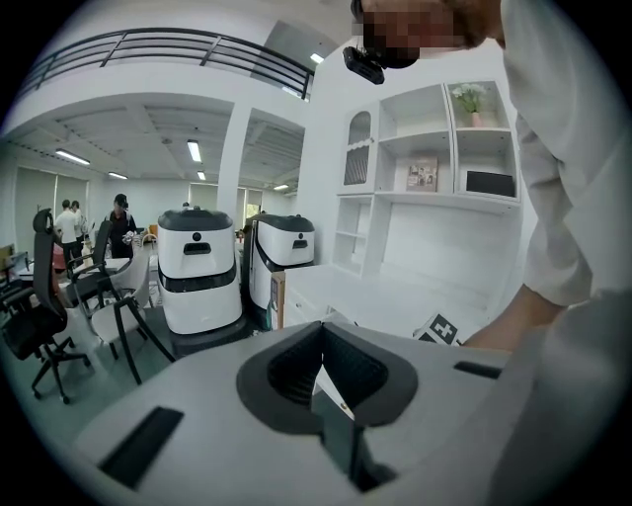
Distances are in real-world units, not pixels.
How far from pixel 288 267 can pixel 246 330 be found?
0.634m

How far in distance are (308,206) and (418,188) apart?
1192mm

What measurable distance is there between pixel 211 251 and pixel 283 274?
0.489m

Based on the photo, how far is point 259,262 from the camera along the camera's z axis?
119.4 cm

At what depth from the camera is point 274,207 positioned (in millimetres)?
5845

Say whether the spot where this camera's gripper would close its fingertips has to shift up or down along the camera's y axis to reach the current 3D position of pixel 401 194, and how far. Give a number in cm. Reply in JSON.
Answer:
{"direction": "up", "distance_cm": 33.0}

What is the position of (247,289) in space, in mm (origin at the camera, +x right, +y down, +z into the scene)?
(-697, 395, 1375)

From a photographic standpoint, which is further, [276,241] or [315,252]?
[315,252]

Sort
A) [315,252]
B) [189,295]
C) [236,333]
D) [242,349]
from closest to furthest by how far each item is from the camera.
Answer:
[242,349] → [189,295] → [236,333] → [315,252]

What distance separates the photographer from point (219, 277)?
876mm

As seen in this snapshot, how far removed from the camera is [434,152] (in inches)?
24.49

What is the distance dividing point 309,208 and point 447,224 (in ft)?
4.369

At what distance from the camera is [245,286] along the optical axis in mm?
1411

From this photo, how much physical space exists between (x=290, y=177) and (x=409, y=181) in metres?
4.490

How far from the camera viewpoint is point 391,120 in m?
0.748

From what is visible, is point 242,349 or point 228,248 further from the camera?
point 228,248

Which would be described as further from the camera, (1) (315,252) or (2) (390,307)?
(1) (315,252)

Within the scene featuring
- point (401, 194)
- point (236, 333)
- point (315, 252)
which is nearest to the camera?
point (401, 194)

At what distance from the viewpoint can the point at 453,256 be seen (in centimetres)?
63.9

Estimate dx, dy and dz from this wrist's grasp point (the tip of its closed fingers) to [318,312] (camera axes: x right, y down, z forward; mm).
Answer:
(-3, 226, 516)

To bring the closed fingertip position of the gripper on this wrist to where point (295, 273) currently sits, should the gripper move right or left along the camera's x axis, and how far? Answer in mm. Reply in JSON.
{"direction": "left", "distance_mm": 134}

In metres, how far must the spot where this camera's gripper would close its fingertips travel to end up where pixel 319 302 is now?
0.546

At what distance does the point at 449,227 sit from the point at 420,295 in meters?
0.410

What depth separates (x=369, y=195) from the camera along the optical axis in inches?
31.19

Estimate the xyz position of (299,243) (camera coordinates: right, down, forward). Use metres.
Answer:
(-0.150, -0.051, 1.256)

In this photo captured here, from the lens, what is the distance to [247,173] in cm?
439.1

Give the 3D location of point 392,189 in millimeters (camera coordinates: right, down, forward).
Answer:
(499, -401, 885)
